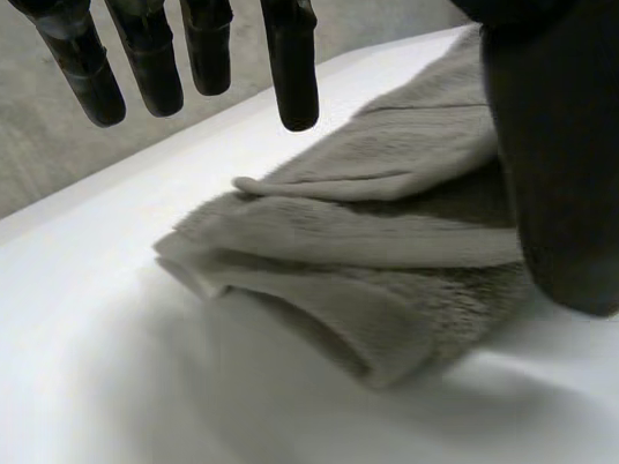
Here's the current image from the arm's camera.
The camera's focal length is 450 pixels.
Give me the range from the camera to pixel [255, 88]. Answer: 0.802 metres.
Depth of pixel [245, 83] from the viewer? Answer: 0.786 metres.
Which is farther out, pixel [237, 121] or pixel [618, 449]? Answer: Pixel [237, 121].
